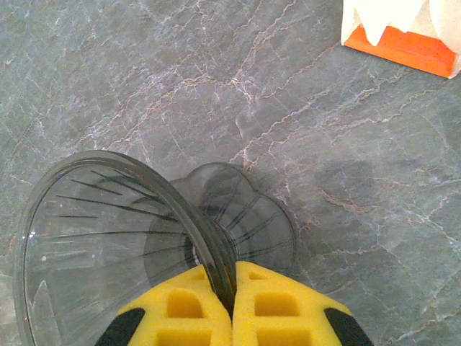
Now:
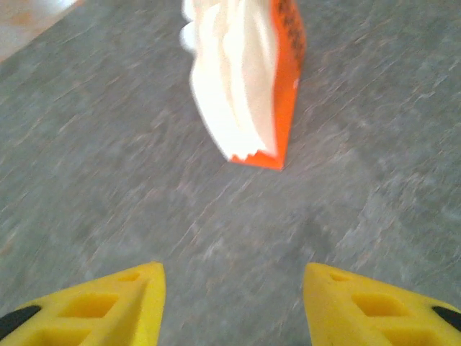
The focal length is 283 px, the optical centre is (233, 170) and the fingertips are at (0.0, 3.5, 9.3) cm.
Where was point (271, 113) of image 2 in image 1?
out of view
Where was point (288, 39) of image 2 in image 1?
out of view
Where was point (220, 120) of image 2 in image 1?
out of view
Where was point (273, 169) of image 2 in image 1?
[433, 74]
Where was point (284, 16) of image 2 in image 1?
out of view
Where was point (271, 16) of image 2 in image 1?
out of view
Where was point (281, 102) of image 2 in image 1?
out of view
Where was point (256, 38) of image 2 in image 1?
out of view
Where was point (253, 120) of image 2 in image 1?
out of view
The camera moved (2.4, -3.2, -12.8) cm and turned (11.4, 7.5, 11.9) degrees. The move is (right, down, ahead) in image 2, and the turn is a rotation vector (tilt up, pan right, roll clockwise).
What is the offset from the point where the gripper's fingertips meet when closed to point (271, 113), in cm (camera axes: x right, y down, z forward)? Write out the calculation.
Same point in image 1: out of view, so can't triangulate
Depth by eye ~ 21.8 cm
Right of the camera = (x - centre x) * depth / focal length = (271 - 233) * 21.8 / 283 = 2.9 cm
Down from the camera = (y - centre y) * depth / focal length = (113 - 170) * 21.8 / 283 = -4.4 cm
Offset = (right, down, depth) - fingertips = (2.9, -4.4, 21.8) - (0.0, 3.5, 9.3) = (2.9, -7.9, 12.5) cm
Is that point where the fingertips would close? no
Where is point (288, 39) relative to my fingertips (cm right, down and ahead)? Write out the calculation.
Same point in image 1: out of view, so can't triangulate
Depth by eye ~ 21.8 cm
Right of the camera = (x - centre x) * depth / focal length = (288 - 233) * 21.8 / 283 = 4.2 cm
Down from the camera = (y - centre y) * depth / focal length = (39 - 170) * 21.8 / 283 = -10.1 cm
Offset = (right, down, depth) - fingertips = (4.2, -10.1, 21.8) - (0.0, 3.5, 9.3) = (4.2, -13.6, 12.5) cm
Is that point where the fingertips would close? no
